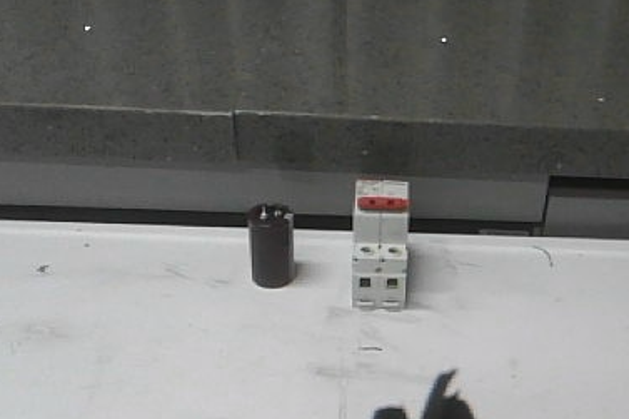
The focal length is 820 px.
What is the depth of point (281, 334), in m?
0.52
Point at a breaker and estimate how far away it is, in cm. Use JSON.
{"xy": [379, 207], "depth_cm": 51.7}
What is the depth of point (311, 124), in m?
0.57
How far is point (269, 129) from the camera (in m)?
0.57
